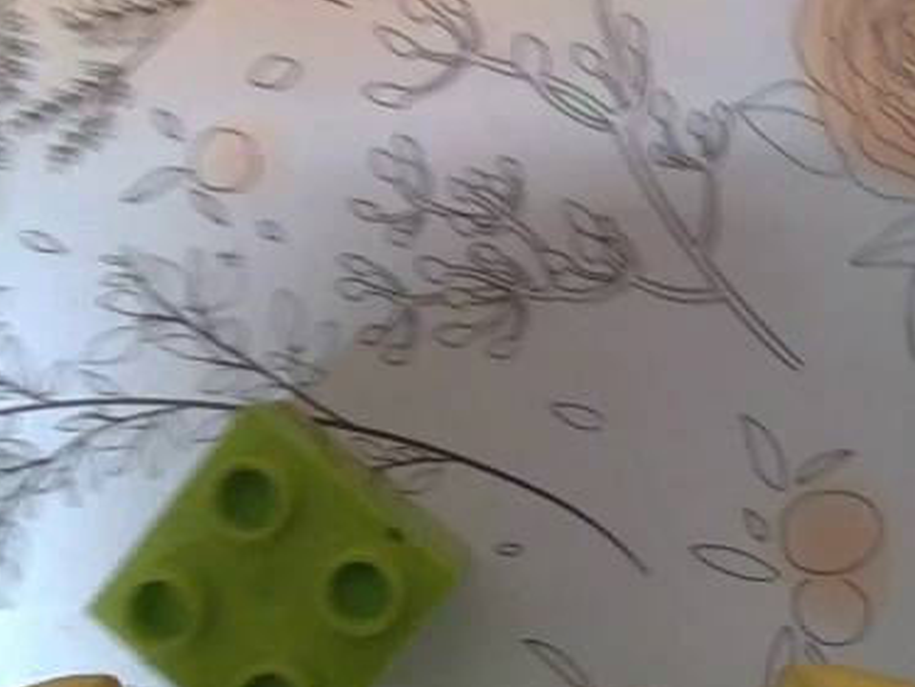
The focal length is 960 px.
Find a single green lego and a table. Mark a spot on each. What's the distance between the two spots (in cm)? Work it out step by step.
Single green lego: at (280, 585), depth ≈ 10.7 cm
Table: at (678, 253), depth ≈ 12.5 cm
Gap in the image plane ≈ 6.3 cm
Depth gap = 12.5 - 10.7 = 1.8 cm
Total distance = √(gap in the image plane² + depth gap²) = √(6.3² + 1.8²) = 6.6 cm
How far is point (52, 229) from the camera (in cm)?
13.2
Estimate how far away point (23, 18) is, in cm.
13.4
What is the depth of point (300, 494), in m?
0.107
